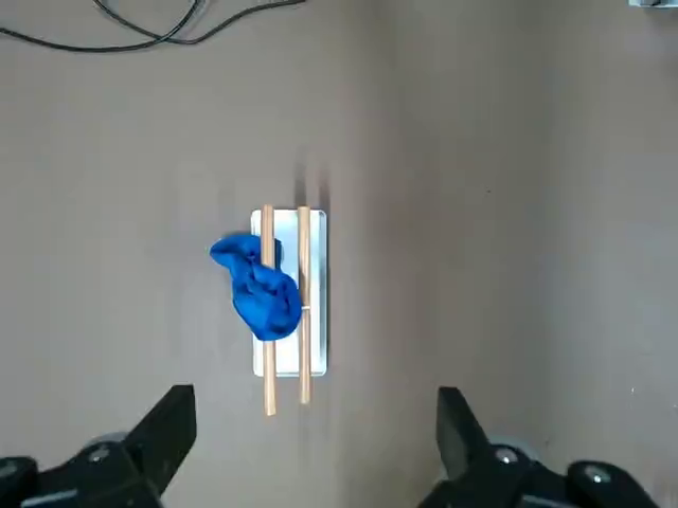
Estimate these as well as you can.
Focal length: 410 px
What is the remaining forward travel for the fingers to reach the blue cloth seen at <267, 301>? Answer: 11.2 inches
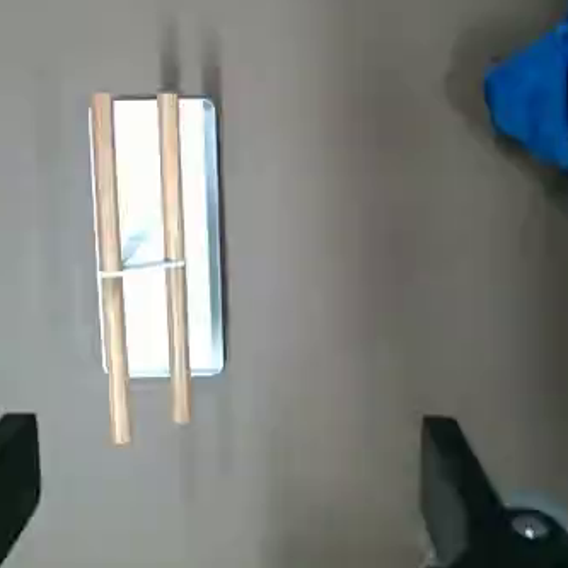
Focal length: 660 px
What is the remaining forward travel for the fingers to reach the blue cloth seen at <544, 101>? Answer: 14.9 inches
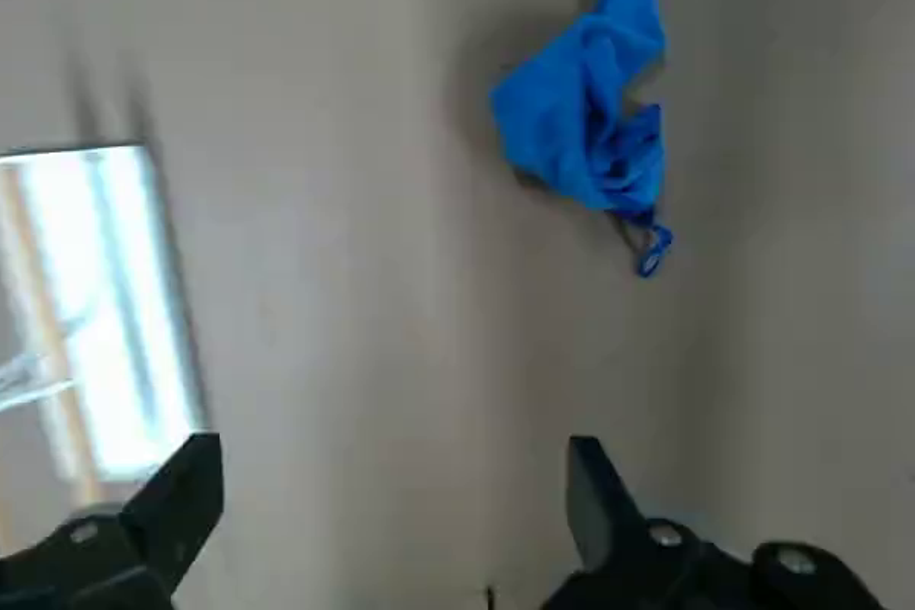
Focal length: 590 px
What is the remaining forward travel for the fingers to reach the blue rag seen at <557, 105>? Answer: 7.8 inches
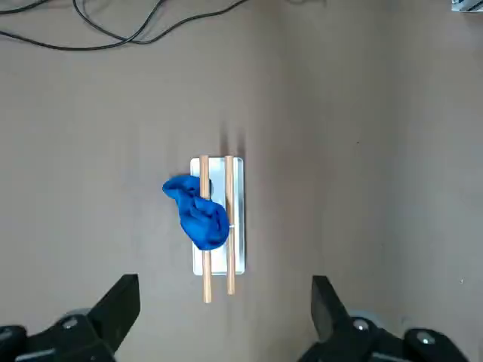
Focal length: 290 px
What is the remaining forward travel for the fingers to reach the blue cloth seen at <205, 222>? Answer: 11.4 inches
